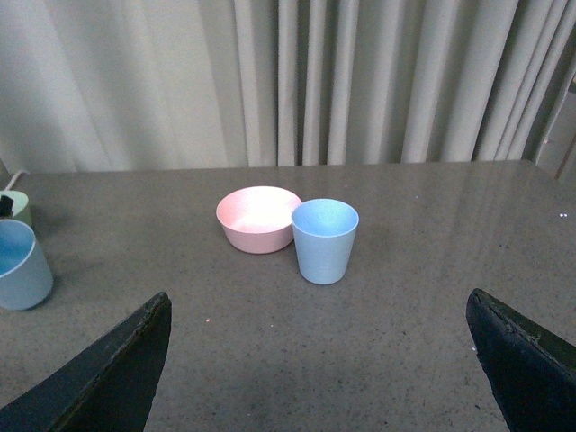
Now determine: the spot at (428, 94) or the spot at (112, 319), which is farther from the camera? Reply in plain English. Measured from the camera, the farther of the spot at (428, 94) and the spot at (112, 319) is the spot at (428, 94).
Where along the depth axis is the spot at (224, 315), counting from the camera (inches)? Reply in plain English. Relative to the camera, the spot at (224, 315) sits at a depth of 15.8 inches.
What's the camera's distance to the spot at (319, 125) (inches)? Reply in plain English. The estimated depth of the spot at (319, 125) from the camera is 26.7 inches.
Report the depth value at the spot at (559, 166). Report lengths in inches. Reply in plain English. The spot at (559, 166) lies at roughly 28.4 inches from the camera.
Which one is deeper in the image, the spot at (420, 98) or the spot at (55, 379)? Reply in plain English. Ranking the spot at (55, 379) and the spot at (420, 98) by depth, the farther comes out as the spot at (420, 98).
